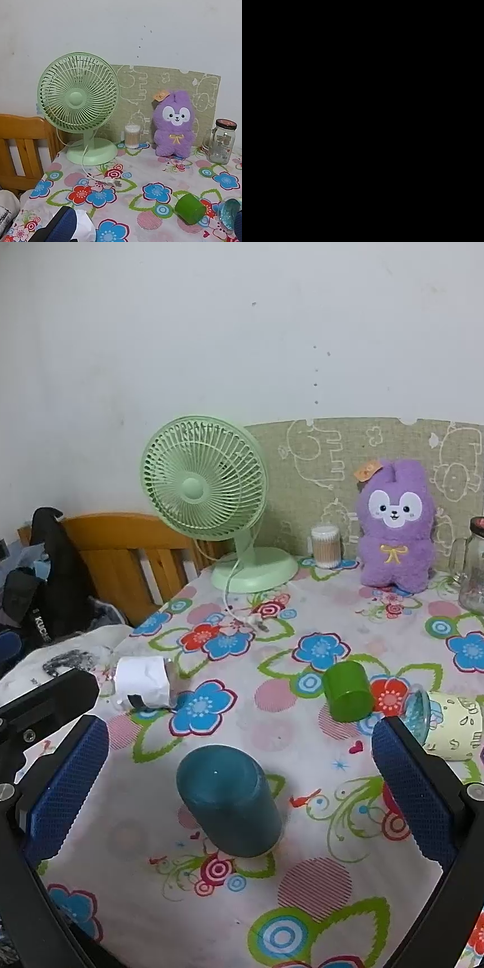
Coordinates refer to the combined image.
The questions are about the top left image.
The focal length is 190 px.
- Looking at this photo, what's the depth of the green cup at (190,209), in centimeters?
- 31.8 centimeters
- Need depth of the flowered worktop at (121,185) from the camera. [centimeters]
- 46.8 centimeters
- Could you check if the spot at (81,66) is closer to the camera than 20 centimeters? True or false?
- false
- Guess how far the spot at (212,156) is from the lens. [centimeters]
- 55.7 centimeters
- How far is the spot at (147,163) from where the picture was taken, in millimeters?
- 569 millimeters
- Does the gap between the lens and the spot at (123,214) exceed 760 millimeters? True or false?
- false
